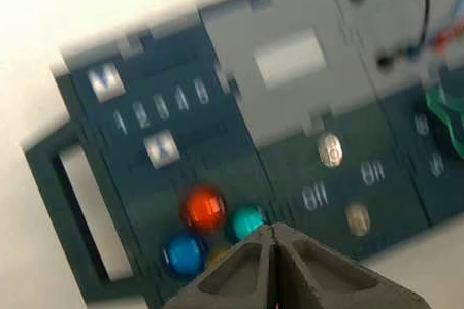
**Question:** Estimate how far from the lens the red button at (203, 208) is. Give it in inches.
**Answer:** Approximately 11.9 in.

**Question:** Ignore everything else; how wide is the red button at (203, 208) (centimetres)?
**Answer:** 3.1 cm, roughly.

